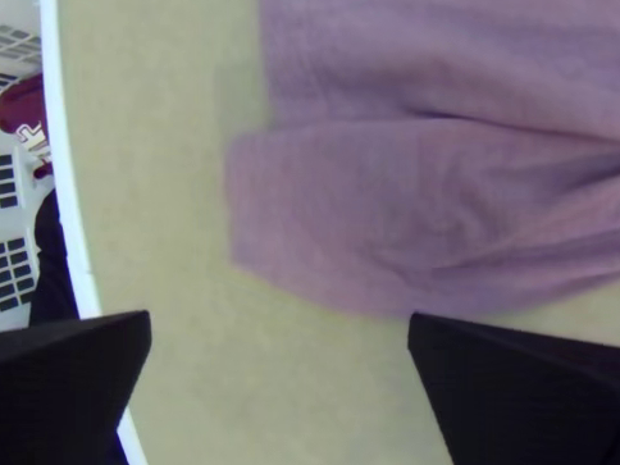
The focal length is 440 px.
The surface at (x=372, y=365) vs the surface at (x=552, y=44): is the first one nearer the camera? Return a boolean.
False

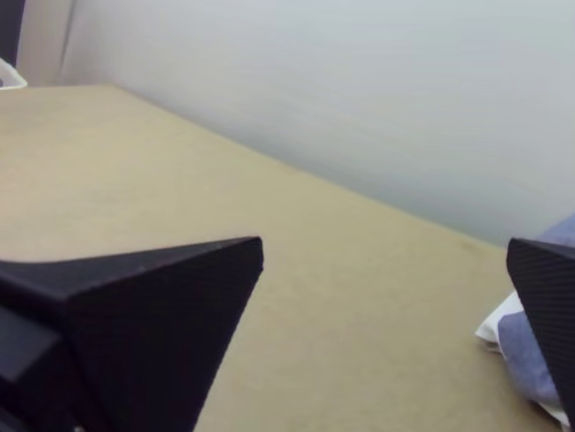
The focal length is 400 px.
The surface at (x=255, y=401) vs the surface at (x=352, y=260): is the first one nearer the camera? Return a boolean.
True

